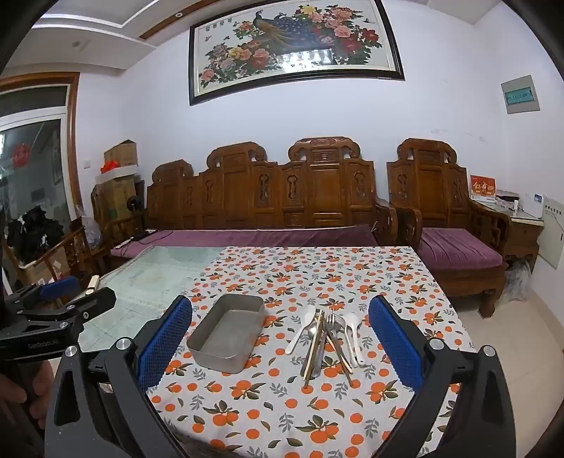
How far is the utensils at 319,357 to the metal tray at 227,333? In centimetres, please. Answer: 22 cm
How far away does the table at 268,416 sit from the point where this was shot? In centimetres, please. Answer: 27 cm
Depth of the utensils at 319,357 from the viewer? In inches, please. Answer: 15 in
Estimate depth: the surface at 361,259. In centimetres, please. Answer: 77 cm
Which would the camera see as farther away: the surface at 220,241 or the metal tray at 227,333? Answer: the surface at 220,241
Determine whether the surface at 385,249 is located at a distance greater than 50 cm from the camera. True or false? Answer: true
